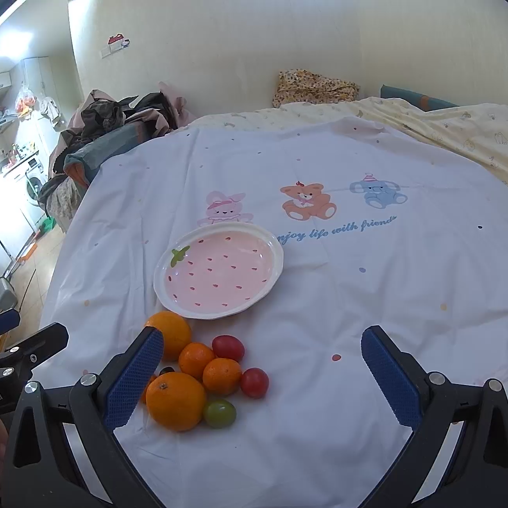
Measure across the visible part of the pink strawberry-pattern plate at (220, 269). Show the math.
Physical span ≈ 19.8 cm
Edges: (153, 286), (282, 254)
Span in the image = sqrt((282 - 153)^2 + (286 - 254)^2) = 133 px
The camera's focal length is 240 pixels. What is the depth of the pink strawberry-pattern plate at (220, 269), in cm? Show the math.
Depth = focal length * physical span / span in the image = 240 * 19.8 / 133 = 35.7 cm
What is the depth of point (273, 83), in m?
1.343
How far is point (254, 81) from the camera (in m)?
1.324
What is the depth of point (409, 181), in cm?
48.1
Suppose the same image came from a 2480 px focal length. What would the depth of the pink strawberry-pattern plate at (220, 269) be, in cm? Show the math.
Depth = focal length * physical span / span in the image = 2480 * 19.8 / 133 = 369.2 cm
